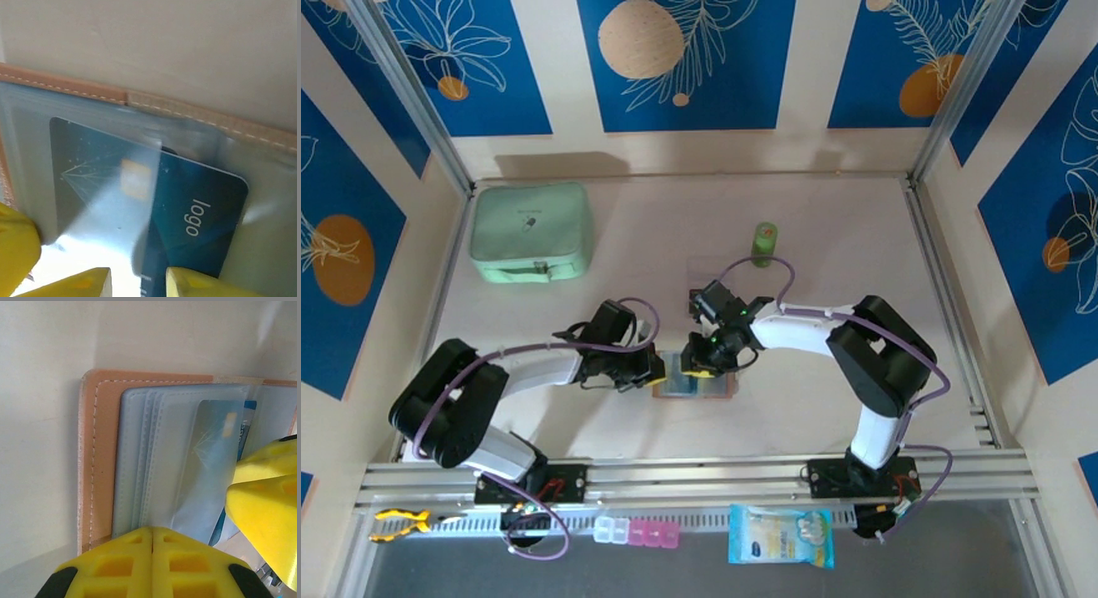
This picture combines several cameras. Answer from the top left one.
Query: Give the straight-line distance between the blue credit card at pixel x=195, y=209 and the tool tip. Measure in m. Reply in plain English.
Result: The gap from the gripper tips to the blue credit card at pixel x=195, y=209 is around 0.031 meters.
